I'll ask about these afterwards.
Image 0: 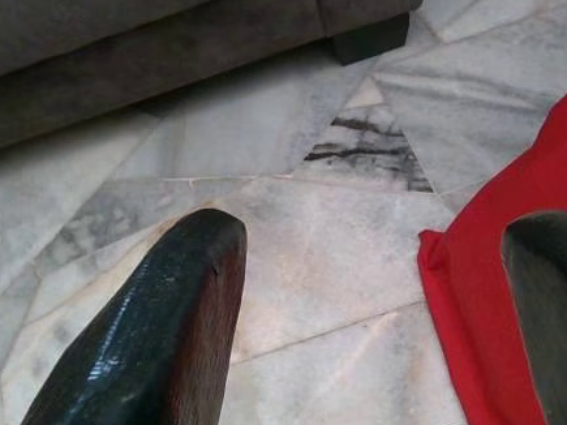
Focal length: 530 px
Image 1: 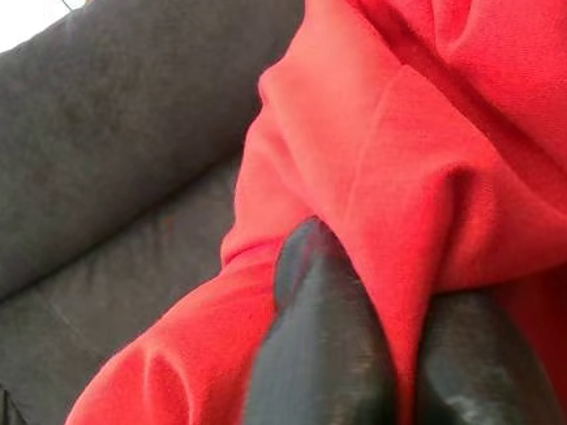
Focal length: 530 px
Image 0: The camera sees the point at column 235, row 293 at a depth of 0.100 m.
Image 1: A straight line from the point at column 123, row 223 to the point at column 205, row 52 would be 0.177 m long.
